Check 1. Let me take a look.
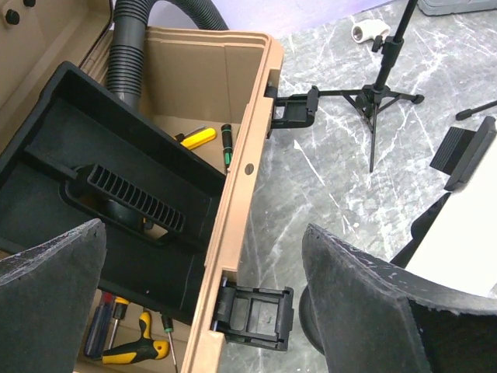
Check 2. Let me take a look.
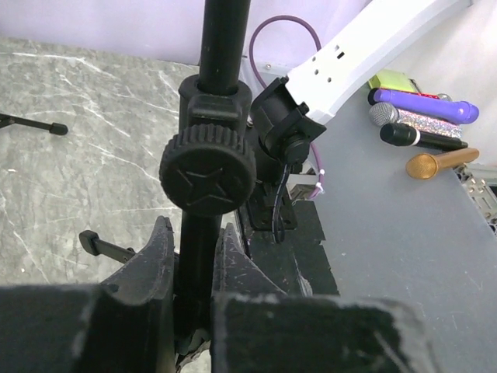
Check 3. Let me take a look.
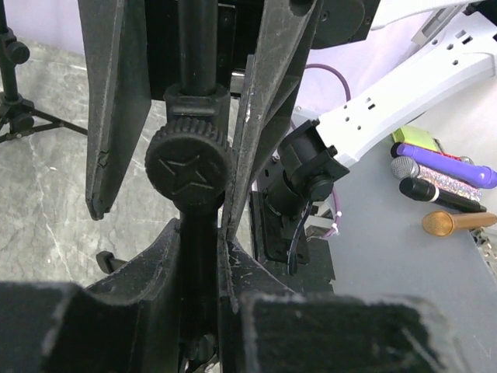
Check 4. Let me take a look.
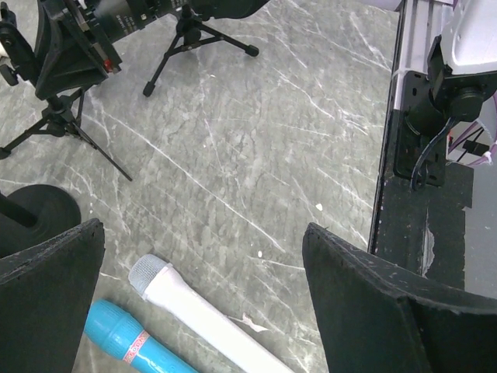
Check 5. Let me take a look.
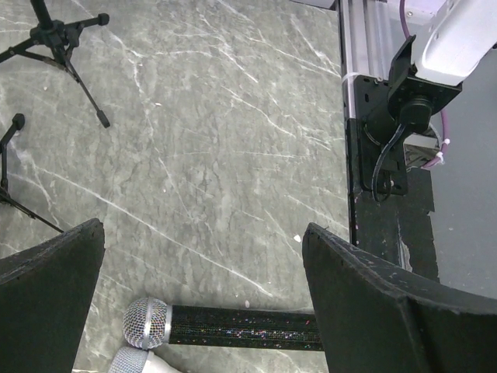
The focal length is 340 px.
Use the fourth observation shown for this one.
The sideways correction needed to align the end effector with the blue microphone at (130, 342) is 9 cm to the left.
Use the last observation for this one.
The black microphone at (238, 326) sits 24 cm from the gripper's fingertips.
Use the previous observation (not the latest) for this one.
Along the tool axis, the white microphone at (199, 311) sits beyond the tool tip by 5 cm.
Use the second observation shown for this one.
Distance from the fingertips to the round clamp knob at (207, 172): 7 cm.
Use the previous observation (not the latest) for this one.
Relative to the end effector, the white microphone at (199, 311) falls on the left.
